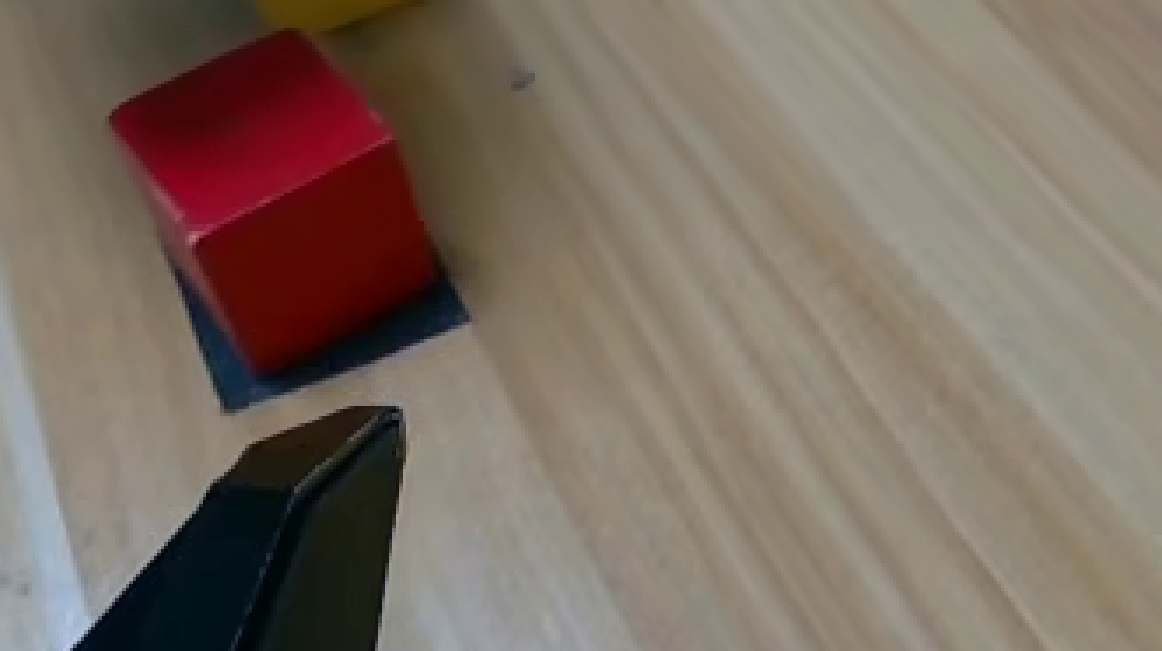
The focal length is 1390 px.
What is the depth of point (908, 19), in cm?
30.7
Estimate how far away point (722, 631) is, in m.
0.22
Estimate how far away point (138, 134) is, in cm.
24.4
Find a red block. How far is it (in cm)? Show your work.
Location: (271, 169)
Endpoints: (174, 251), (393, 141)
Size in the image = √((393 − 174)² + (251 − 141)²) = 245 px
Physical size ≈ 4.2 cm
Depth = focal length × physical size ÷ size in the image = 1390 × 4.2 ÷ 245 = 23.8 cm
